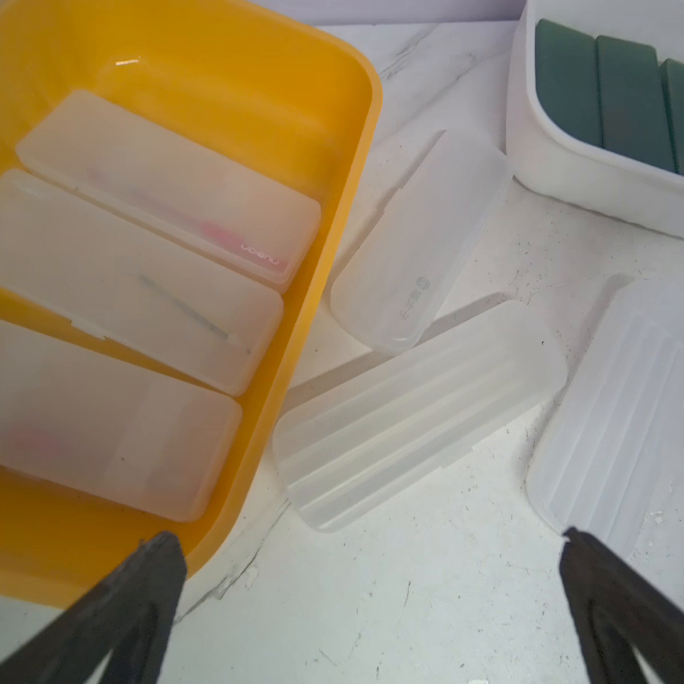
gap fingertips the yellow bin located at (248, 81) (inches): 14.1
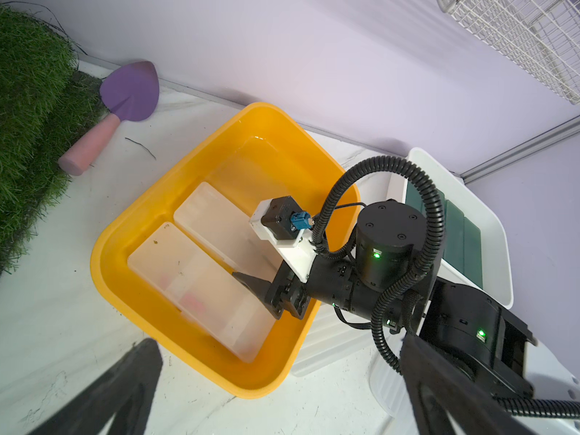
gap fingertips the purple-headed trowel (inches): 17.0
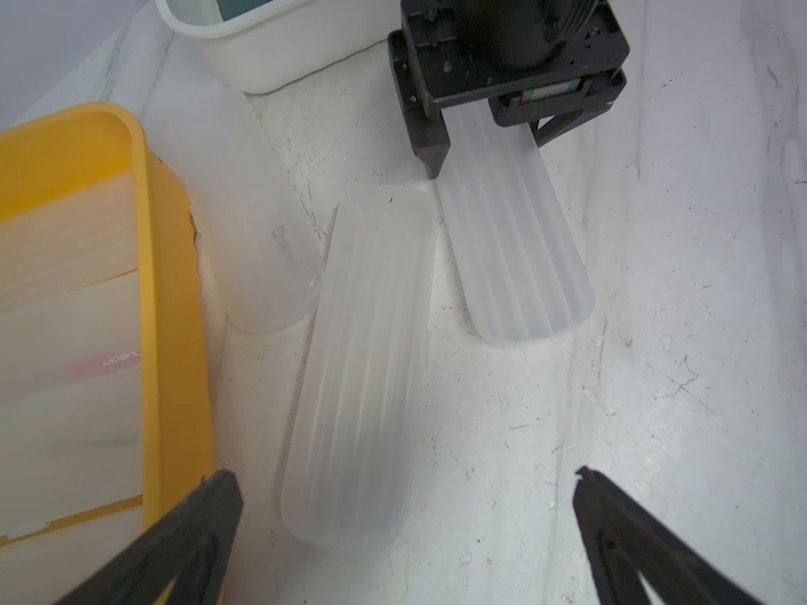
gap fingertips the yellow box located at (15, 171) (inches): 14.6
